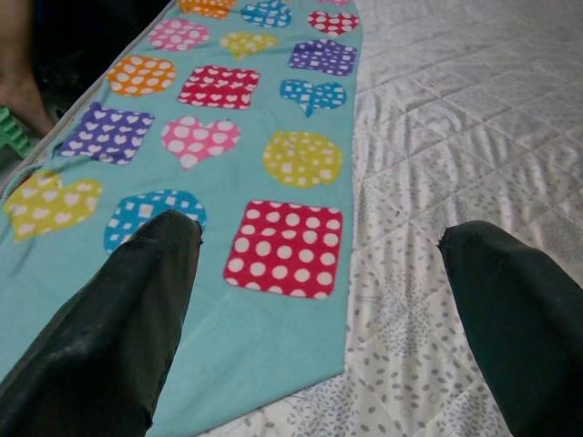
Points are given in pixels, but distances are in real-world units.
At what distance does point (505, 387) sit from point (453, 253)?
3.4 centimetres

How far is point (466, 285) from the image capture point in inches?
3.57

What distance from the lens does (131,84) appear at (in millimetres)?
675

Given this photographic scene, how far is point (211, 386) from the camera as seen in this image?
1.175ft

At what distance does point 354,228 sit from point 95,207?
0.35m

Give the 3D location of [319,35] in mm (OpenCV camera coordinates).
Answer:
(63, -405, 830)

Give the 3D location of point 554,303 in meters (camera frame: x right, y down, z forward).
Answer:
(0.044, 0.015, 0.062)

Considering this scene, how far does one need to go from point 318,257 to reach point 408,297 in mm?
116

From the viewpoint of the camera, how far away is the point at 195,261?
0.320ft

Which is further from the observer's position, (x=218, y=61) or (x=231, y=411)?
(x=218, y=61)

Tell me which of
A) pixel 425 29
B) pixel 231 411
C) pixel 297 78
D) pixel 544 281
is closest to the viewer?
pixel 544 281

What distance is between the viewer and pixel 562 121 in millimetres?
673

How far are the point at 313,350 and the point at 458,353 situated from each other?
0.16 metres

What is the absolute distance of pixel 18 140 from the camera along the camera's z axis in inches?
40.69

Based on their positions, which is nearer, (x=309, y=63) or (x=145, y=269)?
(x=145, y=269)

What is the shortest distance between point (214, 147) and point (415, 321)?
382 mm

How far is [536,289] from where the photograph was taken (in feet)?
0.22

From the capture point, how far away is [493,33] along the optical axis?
0.90m

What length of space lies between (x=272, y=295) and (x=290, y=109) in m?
0.36

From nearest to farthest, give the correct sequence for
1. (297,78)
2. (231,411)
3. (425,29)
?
(231,411)
(297,78)
(425,29)

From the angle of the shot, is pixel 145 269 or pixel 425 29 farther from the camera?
pixel 425 29

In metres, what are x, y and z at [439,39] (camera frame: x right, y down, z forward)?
(0.347, -0.412, 0.860)

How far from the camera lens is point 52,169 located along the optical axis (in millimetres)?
529
